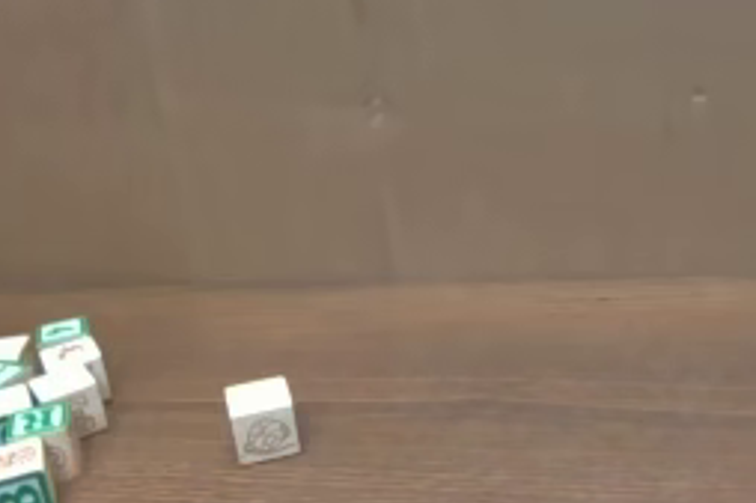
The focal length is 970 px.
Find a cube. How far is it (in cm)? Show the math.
Location: (260, 415)
Endpoints: (254, 381), (270, 457)
Span in the image = sqrt((270 - 254)^2 + (457 - 381)^2) = 78 px
Actual span: about 3.8 cm
Depth = focal length * actual span / span in the image = 970 * 3.8 / 78 = 47.3 cm
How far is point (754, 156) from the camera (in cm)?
56.1
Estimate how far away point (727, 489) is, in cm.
40.6
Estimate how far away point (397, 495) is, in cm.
43.5
